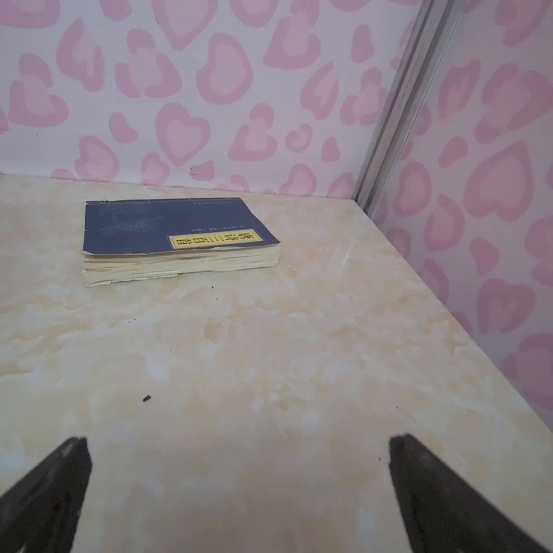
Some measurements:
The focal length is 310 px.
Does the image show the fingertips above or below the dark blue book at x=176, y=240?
below
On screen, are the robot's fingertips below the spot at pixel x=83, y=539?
no
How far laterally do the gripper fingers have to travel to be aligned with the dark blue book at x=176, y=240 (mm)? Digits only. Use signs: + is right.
-57
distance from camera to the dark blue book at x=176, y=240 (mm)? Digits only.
306
